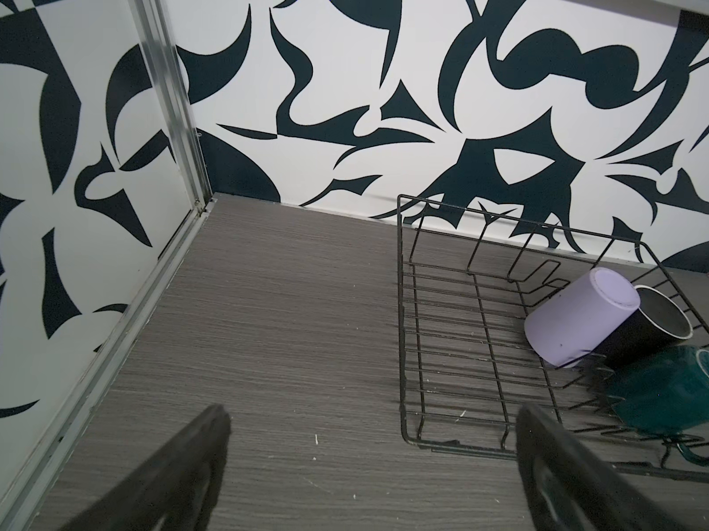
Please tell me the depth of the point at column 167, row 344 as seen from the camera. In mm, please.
380
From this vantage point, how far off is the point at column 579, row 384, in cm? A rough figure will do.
43
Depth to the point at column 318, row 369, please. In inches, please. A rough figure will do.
15
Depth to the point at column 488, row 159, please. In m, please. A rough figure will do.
0.52
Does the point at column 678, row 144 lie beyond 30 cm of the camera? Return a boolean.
true
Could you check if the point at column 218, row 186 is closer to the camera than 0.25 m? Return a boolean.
false
